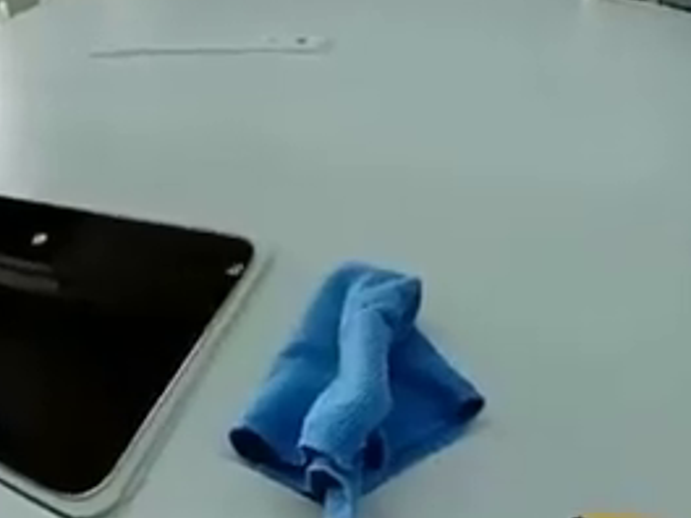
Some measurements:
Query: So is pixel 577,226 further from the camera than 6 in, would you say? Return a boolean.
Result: True
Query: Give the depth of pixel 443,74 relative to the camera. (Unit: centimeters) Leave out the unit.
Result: 50.1
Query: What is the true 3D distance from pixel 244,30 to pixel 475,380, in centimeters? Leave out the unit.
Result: 55.8
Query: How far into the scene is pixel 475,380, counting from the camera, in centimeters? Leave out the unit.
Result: 22.0
